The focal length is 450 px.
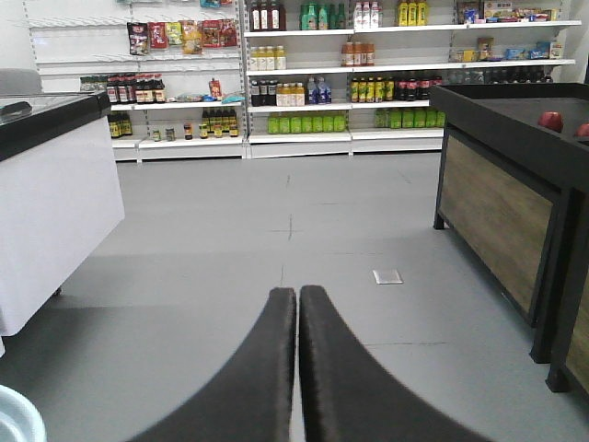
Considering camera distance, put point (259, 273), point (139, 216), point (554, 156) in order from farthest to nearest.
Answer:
point (139, 216) → point (259, 273) → point (554, 156)

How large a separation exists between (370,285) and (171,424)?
1.960 meters

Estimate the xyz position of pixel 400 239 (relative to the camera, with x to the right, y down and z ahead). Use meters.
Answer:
(0.567, 0.175, 2.374)

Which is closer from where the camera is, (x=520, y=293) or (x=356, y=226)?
(x=520, y=293)

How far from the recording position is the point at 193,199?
120.99 inches

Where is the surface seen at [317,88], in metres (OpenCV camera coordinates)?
(0.218, -1.020, 3.949)

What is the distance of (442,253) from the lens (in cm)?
221.6

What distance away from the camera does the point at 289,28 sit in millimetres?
4001

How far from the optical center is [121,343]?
1661 millimetres

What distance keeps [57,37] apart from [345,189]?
9.626 ft

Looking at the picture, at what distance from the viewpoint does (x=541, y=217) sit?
1.424m

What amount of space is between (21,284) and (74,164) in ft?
1.475

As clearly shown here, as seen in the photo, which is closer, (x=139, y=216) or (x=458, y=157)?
(x=458, y=157)

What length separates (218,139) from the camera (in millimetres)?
4034

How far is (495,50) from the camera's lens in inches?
158.41

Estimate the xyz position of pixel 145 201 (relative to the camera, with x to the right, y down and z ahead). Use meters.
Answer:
(-0.980, -0.035, 3.069)

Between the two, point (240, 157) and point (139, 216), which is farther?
point (240, 157)

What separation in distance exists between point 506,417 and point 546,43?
367.0cm

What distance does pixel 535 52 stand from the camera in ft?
12.806

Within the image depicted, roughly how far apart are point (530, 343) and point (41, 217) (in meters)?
1.614

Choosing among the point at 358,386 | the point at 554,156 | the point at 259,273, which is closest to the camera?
the point at 358,386

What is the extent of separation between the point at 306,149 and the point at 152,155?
4.414 feet

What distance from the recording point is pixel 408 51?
4047 millimetres
